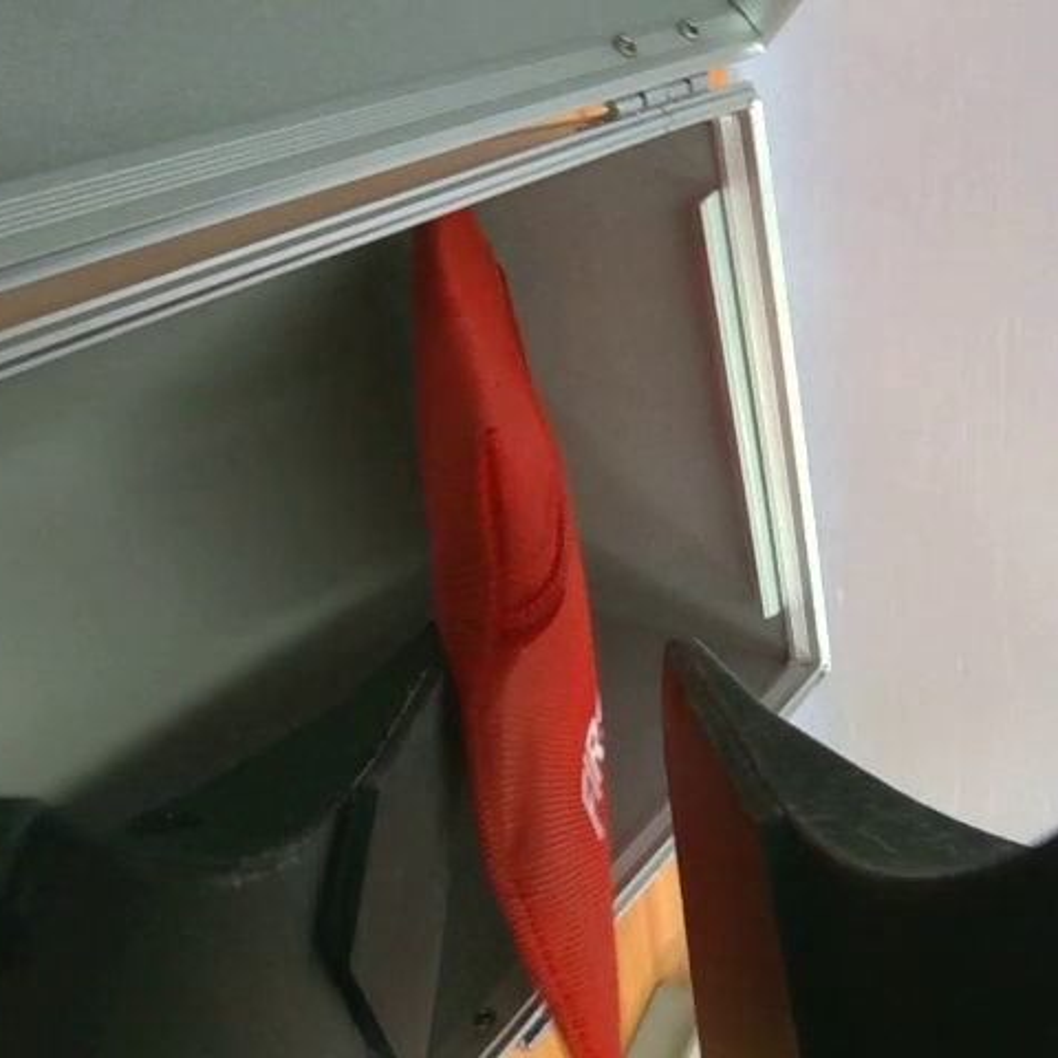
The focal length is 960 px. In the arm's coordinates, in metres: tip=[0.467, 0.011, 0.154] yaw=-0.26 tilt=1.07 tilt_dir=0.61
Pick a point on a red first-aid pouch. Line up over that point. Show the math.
Red first-aid pouch: at (505, 545)
Spot straight below the gripper: (146, 554)
Gap right in the picture: about -0.019 m (measured parallel to the ground, though from here the point appears right of the landing spot)
Gap up in the picture: about 0.020 m
Picture right, in the arm's axes = (cos(yaw), sin(yaw)) = (cos(-0.26), sin(-0.26)) = (0.966, -0.257)
Picture up, in the arm's axes = (-sin(yaw), cos(yaw)) = (0.257, 0.966)
Move = gap right * picture right + gap up * picture up = -0.019 * (0.966, -0.257) + 0.020 * (0.257, 0.966) = (-0.013, 0.024) m
Target = tip + move = (0.467, 0.011) + (-0.013, 0.024) = (0.454, 0.035) m
Length of the move = sqrt((-0.013)^2 + 0.024^2) = 0.027 m
Lined up before the move (within 0.02 m)? 0.027 >= 0.02, so no
